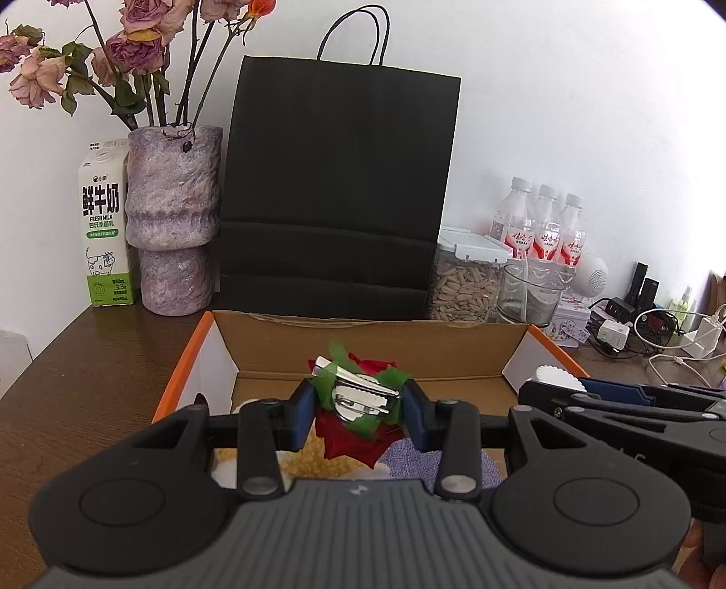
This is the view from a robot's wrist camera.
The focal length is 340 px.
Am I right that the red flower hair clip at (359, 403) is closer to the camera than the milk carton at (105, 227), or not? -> Yes.
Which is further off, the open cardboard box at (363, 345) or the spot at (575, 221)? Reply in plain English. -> Seen from the camera, of the open cardboard box at (363, 345) and the spot at (575, 221) the further one is the spot at (575, 221).
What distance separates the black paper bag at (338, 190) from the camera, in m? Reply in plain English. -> From where the picture was taken, the black paper bag at (338, 190) is about 0.363 m away.
